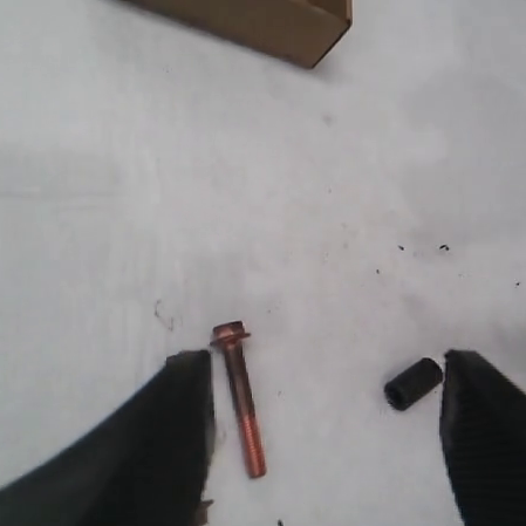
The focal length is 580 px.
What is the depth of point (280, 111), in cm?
37.9
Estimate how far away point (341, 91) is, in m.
0.415
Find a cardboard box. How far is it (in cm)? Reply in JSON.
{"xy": [294, 20], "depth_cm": 36.3}
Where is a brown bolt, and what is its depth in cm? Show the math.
Position in the image: (230, 335)
Edge pixels: (226, 323), (265, 463)
Span in pixels = sqrt((265 - 226)^2 + (463 - 323)^2) = 145 px
Physical span: about 7.1 cm
Distance from the camera = focal length * physical span / span in pixels = 580 * 7.1 / 145 = 28.4 cm
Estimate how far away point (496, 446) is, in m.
0.089
